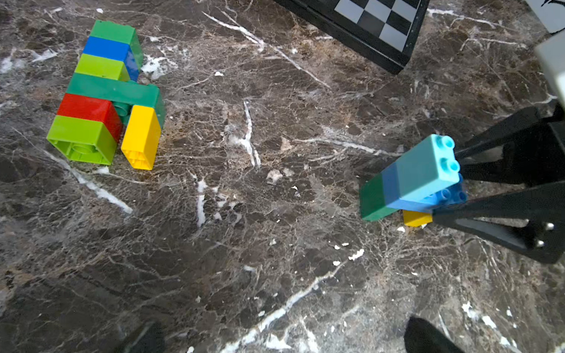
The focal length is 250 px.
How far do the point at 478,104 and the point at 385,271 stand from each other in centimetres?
28.7

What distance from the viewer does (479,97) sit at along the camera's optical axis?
36.8 cm

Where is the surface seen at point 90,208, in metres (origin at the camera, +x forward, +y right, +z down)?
(0.193, -0.149, 0.024)

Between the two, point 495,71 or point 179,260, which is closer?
point 179,260

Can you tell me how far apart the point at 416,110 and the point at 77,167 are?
36.6 centimetres

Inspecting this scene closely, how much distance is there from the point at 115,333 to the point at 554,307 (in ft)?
1.351

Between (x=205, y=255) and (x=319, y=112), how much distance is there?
18.5cm

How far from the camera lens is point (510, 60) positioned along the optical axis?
42.6cm

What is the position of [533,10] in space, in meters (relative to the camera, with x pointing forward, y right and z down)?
(0.574, 0.558, -0.344)

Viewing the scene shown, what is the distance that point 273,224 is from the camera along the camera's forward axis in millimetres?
222

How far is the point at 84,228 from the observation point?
0.613ft

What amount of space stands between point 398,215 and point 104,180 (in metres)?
0.273

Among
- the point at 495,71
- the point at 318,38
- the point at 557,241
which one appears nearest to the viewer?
the point at 557,241

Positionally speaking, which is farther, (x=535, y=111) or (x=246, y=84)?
(x=246, y=84)

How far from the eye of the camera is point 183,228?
0.204m

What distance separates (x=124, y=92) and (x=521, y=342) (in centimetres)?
41.5

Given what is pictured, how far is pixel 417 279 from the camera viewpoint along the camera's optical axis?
0.235m

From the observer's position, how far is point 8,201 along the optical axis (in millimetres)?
182

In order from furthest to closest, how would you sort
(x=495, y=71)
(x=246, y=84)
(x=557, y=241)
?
(x=495, y=71), (x=246, y=84), (x=557, y=241)

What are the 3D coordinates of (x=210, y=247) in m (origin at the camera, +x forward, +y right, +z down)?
(0.203, -0.059, 0.054)

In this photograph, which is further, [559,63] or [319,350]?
[319,350]

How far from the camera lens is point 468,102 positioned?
35.8 centimetres

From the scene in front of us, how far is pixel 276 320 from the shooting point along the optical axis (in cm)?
19.3
